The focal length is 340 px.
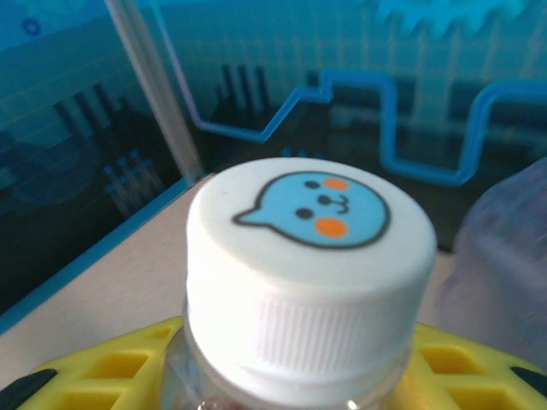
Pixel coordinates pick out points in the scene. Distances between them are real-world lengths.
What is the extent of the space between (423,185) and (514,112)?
162mm

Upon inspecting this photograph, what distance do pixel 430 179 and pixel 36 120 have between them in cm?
70.4

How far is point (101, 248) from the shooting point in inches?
30.02

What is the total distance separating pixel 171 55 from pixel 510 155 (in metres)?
0.649

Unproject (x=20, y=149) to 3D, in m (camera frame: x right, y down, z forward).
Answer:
(-0.472, -0.110, 0.615)

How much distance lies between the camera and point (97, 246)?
77.1cm

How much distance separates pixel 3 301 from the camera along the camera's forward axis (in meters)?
0.668

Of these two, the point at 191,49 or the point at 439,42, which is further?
the point at 191,49

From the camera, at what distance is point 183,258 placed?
26.66 inches

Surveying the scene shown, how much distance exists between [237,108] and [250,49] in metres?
0.134

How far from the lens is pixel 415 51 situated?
41.1 centimetres

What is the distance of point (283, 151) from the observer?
2.210 feet

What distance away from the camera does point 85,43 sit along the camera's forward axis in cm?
65.1

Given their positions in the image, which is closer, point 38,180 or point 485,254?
point 485,254

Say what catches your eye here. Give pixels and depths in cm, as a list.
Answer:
- white cap [308,257]: 5.3 cm
- lavender bag [504,248]: 21.0 cm

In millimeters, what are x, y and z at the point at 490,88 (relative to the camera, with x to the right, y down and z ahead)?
(250, -140, 385)

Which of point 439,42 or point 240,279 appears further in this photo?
point 439,42

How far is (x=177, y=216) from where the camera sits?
2.573 ft
